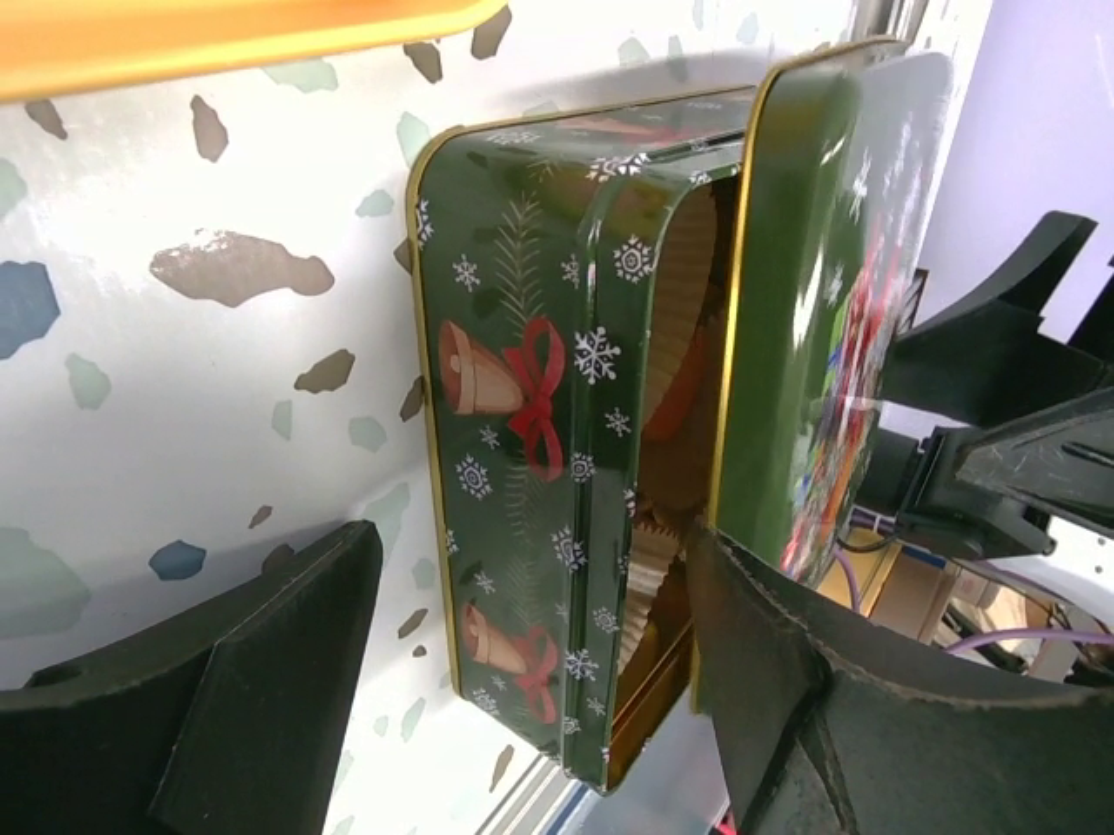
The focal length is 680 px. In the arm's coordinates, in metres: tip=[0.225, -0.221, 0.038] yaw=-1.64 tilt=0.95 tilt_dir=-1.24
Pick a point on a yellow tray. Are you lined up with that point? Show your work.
Yellow tray: at (63, 44)
Spot straight below the gripper: (530, 534)
Offset right in the picture ≈ -0.054 m
Offset up in the picture ≈ 0.094 m
Picture right, in the arm's axes = (cos(yaw), sin(yaw)) = (cos(-1.64), sin(-1.64)) = (-0.069, -0.998)
Picture up, in the arm's axes = (-sin(yaw), cos(yaw)) = (0.998, -0.069)
Move = offset right × picture right + offset up × picture up = -0.054 × (-0.069, -0.998) + 0.094 × (0.998, -0.069) = (0.098, 0.047) m
Target = tip + move = (0.225, -0.221) + (0.098, 0.047) = (0.323, -0.174) m
Distance to move = √(0.098² + 0.047²) = 0.109 m
Lined up (within 0.02 m)? 0.109 ≥ 0.02, so no
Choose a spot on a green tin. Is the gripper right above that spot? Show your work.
Green tin: at (601, 418)
Spot straight below the gripper: (530, 534)
Offset right in the picture ≈ 0.002 m
Offset up in the picture ≈ 0.034 m
Picture right, in the arm's axes = (cos(yaw), sin(yaw)) = (cos(-1.64), sin(-1.64)) = (-0.069, -0.998)
Picture up, in the arm's axes = (-sin(yaw), cos(yaw)) = (0.998, -0.069)
Move = offset right × picture right + offset up × picture up = 0.002 × (-0.069, -0.998) + 0.034 × (0.998, -0.069) = (0.034, -0.004) m
Target = tip + move = (0.225, -0.221) + (0.034, -0.004) = (0.259, -0.225) m
Distance to move = √(0.034² + (-0.004)²) = 0.034 m
Lined up (within 0.02 m)? 0.034 ≥ 0.02, so no
